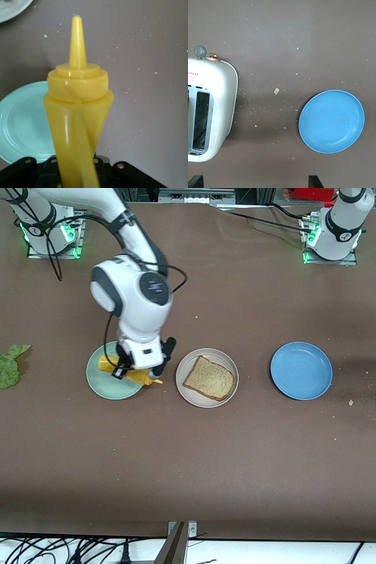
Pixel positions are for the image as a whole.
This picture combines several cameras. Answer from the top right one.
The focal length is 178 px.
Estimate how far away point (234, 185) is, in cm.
59.7
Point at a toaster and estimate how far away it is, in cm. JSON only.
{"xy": [218, 114], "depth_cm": 36.4}
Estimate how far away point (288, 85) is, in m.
0.515
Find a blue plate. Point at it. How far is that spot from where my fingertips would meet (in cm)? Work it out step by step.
Where the fingertips would meet: pixel (256, 179), depth ≈ 16.4 cm
Blue plate: pixel (331, 120), depth ≈ 54.4 cm
Ahead = object depth - fingertip depth = 54.4 - 16.4 = 38.0 cm
Right of the fingertips ≈ 20.6 cm
Down from the fingertips ≈ -3.5 cm
Total distance = √(ahead² + right² + down²) = √(38.0² + 20.6² + (-3.5)²) = 43.4 cm
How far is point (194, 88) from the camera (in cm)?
34.9
